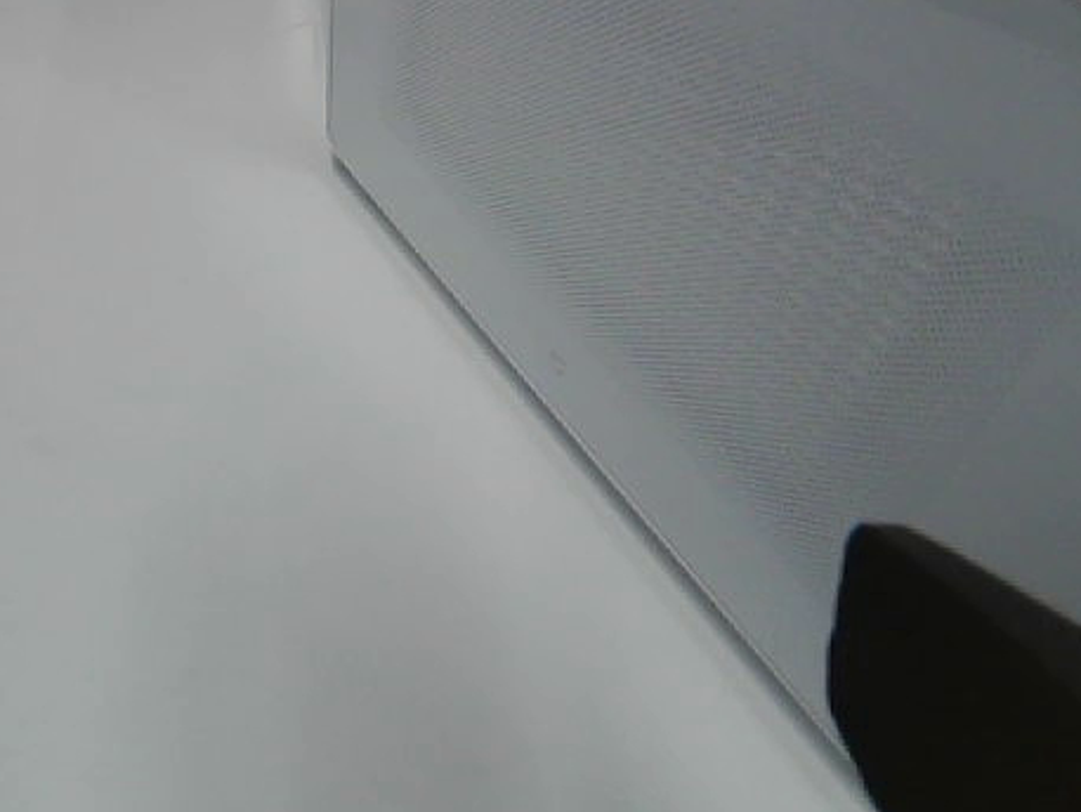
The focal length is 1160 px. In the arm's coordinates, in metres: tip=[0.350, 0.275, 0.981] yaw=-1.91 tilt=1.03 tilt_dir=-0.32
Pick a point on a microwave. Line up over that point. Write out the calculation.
Microwave: at (732, 249)
Where the gripper would land: below the image
Offset right in the image ≈ 0.099 m
Offset up in the image ≈ 0.162 m
Image right, in the arm's axes = (cos(yaw), sin(yaw)) = (cos(-1.91), sin(-1.91)) = (-0.333, -0.943)
Image up, in the arm's axes = (-sin(yaw), cos(yaw)) = (0.943, -0.333)
Move = offset right * image right + offset up * image up = 0.099 * (-0.333, -0.943) + 0.162 * (0.943, -0.333) = (0.120, -0.147) m
Target = tip + move = (0.350, 0.275) + (0.120, -0.147) = (0.470, 0.128) m
Distance to move = sqrt(0.120^2 + (-0.147)^2) = 0.190 m
Already lined up (within 0.02 m)? 0.190 >= 0.02, so no
